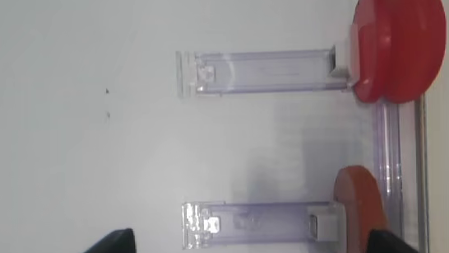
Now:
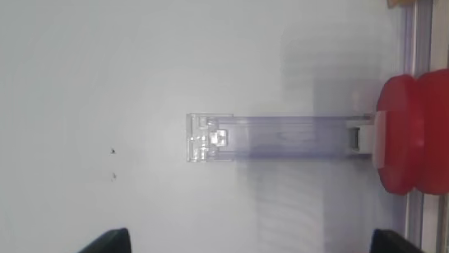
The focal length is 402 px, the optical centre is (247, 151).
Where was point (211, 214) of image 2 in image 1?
[201, 150]
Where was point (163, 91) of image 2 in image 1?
[154, 36]
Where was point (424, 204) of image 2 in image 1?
[401, 133]
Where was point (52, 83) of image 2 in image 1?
[52, 31]
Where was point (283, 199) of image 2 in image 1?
[269, 133]
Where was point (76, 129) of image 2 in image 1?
[73, 73]
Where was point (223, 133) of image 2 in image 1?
[211, 72]
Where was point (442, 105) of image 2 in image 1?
[405, 13]
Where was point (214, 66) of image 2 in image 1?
[201, 11]
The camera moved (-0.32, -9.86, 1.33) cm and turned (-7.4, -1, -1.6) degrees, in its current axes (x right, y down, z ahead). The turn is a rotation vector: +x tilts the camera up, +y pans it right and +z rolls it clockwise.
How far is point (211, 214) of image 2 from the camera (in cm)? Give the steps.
Match in image 1: (201, 150)
Lens distortion: small
Without the rotation = (201, 150) rotated by (7.4, 1, 1.6) degrees = (209, 97)
Parallax in y = 97 - 214 = -117 px
Pixels from centre = 97 - 151 = -54 px
Depth = (focal length * move down - pixels from centre * move ahead) / parallax = (402 * (-9.86) - (-54) * 1.33) / (-117) = (-3963.72 - (-71.82)) / (-117) = -3891.9 / (-117) = 33.3 cm
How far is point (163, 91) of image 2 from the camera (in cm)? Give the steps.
Match in image 1: (154, 36)
Lens distortion: small
Without the rotation = (154, 36) rotated by (7.4, 1, 1.6) degrees = (161, -25)
Parallax in y = -25 - 91 = -116 px
Pixels from centre = -25 - 151 = -176 px
Depth = (focal length * move down - pixels from centre * move ahead) / parallax = (402 * (-9.86) - (-176) * 1.33) / (-116) = (-3963.72 - (-234.08)) / (-116) = -3729.64 / (-116) = 32.2 cm
